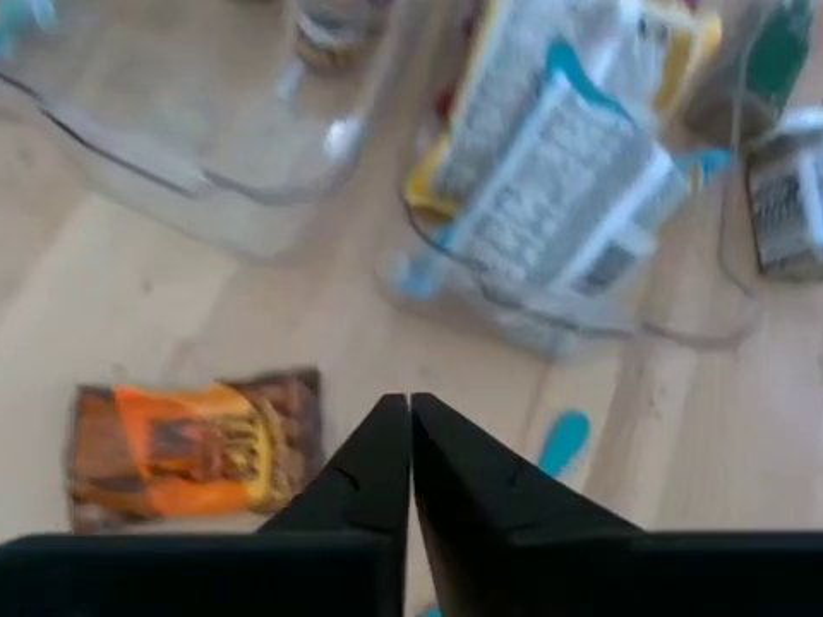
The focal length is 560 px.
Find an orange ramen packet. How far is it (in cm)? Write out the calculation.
Pixel: (180, 453)
Opposite edges: (67, 460), (320, 441)
Apparent span = √((320 - 67)² + (460 - 441)²) = 254 px
Physical span ≈ 12.2 cm
Depth = focal length × physical span / apparent span = 560 × 12.2 / 254 = 26.9 cm
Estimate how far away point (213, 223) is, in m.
0.32
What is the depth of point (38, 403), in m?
0.28
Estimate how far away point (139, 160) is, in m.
0.32
